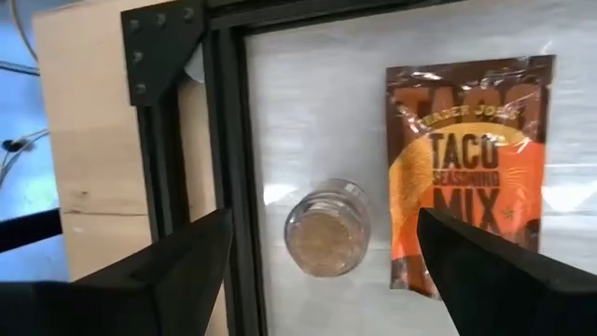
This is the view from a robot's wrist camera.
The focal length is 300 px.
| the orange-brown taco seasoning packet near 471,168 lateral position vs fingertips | 8.0 centimetres right |
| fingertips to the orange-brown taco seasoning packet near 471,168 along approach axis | 5.3 centimetres |
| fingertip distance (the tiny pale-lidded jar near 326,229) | 2.6 centimetres |
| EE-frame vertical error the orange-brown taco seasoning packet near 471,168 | 0.2 centimetres up |
